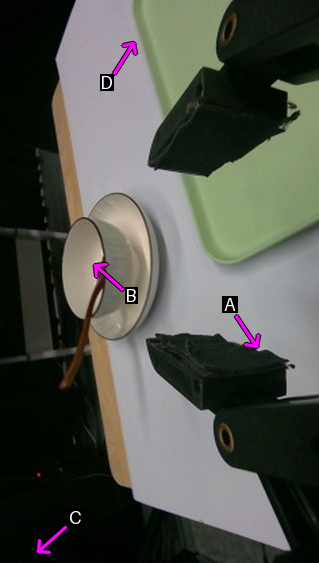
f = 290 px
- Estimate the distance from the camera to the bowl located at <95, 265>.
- The camera is 14.9 in from the bowl located at <95, 265>.
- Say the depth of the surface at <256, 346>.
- Depth: 9.5 in.
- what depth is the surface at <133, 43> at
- 15.1 in, roughly.
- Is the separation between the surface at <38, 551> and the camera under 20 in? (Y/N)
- N.
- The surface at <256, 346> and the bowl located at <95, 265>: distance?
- Looks like 8.9 in.
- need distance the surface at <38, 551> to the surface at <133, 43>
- Best guess: 59.5 in.
